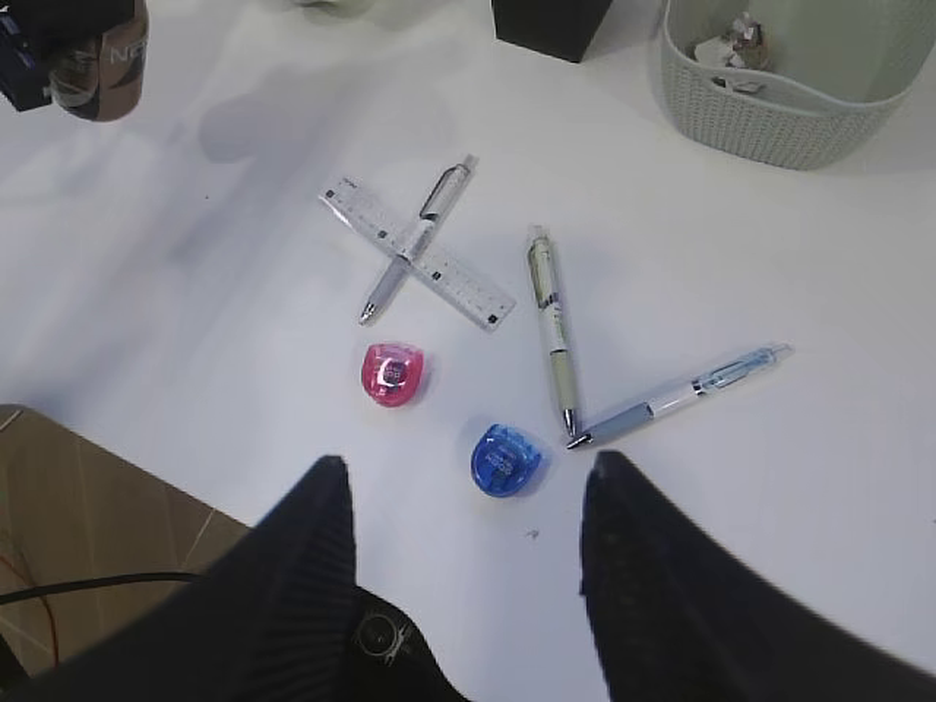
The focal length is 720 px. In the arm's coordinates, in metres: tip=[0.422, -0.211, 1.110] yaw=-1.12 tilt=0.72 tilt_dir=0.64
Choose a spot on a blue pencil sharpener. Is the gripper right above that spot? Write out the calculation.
Blue pencil sharpener: at (505, 459)
Going straight down, the gripper lands at: (539, 511)
Error right in the image ~ -0.019 m
Error up in the image ~ 0.029 m
Image right, in the arm's axes = (cos(yaw), sin(yaw)) = (cos(-1.12), sin(-1.12)) = (0.436, -0.900)
Image up, in the arm's axes = (-sin(yaw), cos(yaw)) = (0.900, 0.436)
Move = error right * image right + error up * image up = -0.019 * (0.436, -0.900) + 0.029 * (0.900, 0.436) = (0.018, 0.030) m
Target = tip + move = (0.422, -0.211) + (0.018, 0.030) = (0.440, -0.181) m
Length of the move = sqrt(0.018**2 + 0.030**2) = 0.035 m
Lined up (within 0.02 m)? 0.035 >= 0.02, so no
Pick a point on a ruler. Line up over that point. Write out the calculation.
Ruler: at (356, 205)
Going straight down, the gripper lands at: (539, 511)
Error right in the image ~ -0.124 m
Error up in the image ~ 0.214 m
Image right, in the arm's axes = (cos(yaw), sin(yaw)) = (cos(-1.12), sin(-1.12)) = (0.436, -0.900)
Image up, in the arm's axes = (-sin(yaw), cos(yaw)) = (0.900, 0.436)
Move = error right * image right + error up * image up = -0.124 * (0.436, -0.900) + 0.214 * (0.900, 0.436) = (0.139, 0.205) m
Target = tip + move = (0.422, -0.211) + (0.139, 0.205) = (0.561, -0.006) m
Length of the move = sqrt(0.139**2 + 0.205**2) = 0.248 m
Lined up before the move (within 0.02 m)? 0.248 >= 0.02, so no
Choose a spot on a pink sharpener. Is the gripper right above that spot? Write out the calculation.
Pink sharpener: at (391, 372)
Going straight down, the gripper lands at: (539, 511)
Error right in the image ~ -0.092 m
Error up in the image ~ 0.088 m
Image right, in the arm's axes = (cos(yaw), sin(yaw)) = (cos(-1.12), sin(-1.12)) = (0.436, -0.900)
Image up, in the arm's axes = (-sin(yaw), cos(yaw)) = (0.900, 0.436)
Move = error right * image right + error up * image up = -0.092 * (0.436, -0.900) + 0.088 * (0.900, 0.436) = (0.039, 0.121) m
Target = tip + move = (0.422, -0.211) + (0.039, 0.121) = (0.461, -0.090) m
Length of the move = sqrt(0.039**2 + 0.121**2) = 0.127 m
Lined up (within 0.02 m)? 0.127 >= 0.02, so no
